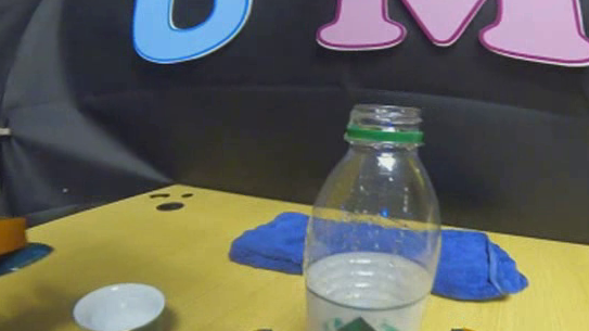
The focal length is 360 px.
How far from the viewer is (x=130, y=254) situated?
43.7 cm

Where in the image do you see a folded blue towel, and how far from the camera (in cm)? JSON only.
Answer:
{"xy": [472, 265], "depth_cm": 32.1}

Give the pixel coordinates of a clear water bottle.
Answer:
(372, 280)

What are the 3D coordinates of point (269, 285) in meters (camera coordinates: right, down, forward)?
(-0.030, 0.144, 0.349)

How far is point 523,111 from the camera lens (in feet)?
1.191

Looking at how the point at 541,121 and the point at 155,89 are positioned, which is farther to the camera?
the point at 155,89

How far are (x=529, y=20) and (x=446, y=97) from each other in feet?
0.546

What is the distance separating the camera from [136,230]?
1.688 ft

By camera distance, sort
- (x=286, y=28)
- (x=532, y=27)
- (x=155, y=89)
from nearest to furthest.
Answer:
(x=532, y=27) < (x=286, y=28) < (x=155, y=89)

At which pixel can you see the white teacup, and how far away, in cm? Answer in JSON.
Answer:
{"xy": [120, 314], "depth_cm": 27.8}

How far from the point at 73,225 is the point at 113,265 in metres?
0.230

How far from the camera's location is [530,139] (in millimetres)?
368

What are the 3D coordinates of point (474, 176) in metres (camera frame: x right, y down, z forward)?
(0.242, 0.011, 0.422)

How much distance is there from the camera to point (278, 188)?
0.592 metres

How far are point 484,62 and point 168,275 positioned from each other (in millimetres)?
486

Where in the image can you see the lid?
[16, 259]

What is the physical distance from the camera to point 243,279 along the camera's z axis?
365 mm

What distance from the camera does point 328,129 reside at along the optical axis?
505mm

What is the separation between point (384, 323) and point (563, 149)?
0.383 m

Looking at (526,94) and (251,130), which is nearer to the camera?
(526,94)

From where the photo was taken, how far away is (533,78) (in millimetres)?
344
